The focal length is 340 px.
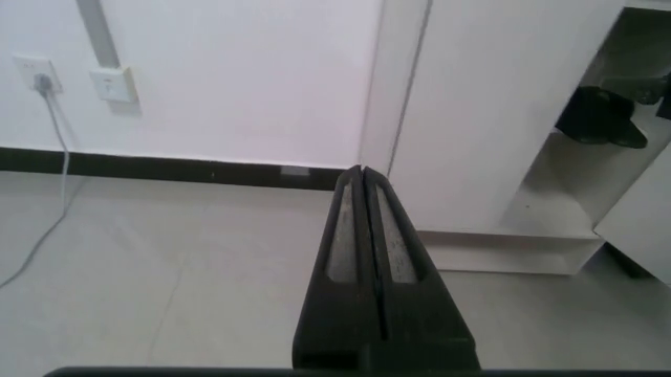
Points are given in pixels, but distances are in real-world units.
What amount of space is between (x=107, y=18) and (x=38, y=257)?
0.552m

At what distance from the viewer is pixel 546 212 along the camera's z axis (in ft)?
2.697

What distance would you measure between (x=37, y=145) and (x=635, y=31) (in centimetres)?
144.4

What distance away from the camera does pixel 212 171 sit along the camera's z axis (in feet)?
3.119

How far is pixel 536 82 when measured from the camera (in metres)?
0.539

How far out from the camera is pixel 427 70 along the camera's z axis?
0.518 meters

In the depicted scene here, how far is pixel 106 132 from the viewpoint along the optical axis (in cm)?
88.1

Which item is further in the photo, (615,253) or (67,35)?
(615,253)

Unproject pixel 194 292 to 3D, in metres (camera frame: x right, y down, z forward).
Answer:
(-0.301, 0.214, 0.737)

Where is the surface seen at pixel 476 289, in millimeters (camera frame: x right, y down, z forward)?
(347, 233, 829)

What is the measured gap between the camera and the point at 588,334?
0.769 m

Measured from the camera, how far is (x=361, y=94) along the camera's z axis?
843 millimetres

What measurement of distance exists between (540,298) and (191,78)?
99.7 cm

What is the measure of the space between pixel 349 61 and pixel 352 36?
5.5 cm

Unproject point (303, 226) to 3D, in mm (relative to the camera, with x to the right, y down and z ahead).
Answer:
(-80, 87, 903)

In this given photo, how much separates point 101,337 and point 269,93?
0.625 metres

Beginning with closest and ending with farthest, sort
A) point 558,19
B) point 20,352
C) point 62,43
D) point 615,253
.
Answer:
1. point 558,19
2. point 20,352
3. point 62,43
4. point 615,253

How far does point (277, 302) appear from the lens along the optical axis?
0.743 metres

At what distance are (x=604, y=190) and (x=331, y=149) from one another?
2.153ft

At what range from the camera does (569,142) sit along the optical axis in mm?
864

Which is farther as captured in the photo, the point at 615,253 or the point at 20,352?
the point at 615,253

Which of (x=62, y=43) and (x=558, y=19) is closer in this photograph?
(x=558, y=19)

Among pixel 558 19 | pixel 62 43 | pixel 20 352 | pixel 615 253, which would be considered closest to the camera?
pixel 558 19
